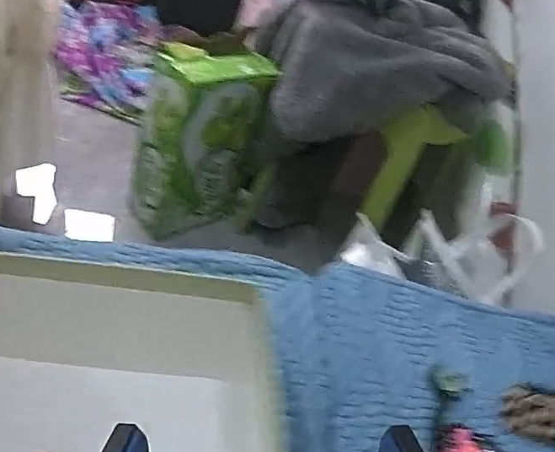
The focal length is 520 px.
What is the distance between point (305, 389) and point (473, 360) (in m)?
0.178

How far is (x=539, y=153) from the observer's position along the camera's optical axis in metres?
0.820

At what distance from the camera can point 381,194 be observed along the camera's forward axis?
796 mm

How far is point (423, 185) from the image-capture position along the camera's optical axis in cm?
89.5

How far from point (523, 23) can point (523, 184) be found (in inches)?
13.32

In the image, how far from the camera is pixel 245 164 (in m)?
0.977

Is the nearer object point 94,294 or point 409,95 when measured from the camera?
point 94,294

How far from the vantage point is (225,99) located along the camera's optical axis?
2.709 ft

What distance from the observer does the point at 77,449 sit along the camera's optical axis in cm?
28.3

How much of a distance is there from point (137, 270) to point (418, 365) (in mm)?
258

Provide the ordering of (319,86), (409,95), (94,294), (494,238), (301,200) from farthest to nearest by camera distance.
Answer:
(301,200) → (494,238) → (319,86) → (409,95) → (94,294)

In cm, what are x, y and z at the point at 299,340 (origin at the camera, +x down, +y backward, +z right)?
(8.5, -38.4, 1.7)

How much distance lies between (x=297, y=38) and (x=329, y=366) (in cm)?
58.5

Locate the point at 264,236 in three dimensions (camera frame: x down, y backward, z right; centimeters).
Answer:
(2.1, -105.5, -2.6)

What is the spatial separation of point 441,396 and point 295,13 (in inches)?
26.06

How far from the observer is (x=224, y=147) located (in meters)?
0.912

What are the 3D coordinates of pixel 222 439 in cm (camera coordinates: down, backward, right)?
(13.6, -31.3, -3.5)

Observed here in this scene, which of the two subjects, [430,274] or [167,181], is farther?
[167,181]

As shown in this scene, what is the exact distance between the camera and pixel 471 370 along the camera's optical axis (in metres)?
0.427

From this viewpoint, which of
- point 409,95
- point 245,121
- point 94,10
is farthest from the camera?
point 94,10

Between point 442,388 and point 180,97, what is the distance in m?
0.581

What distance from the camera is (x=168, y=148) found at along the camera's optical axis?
842mm

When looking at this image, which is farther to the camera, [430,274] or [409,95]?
[430,274]
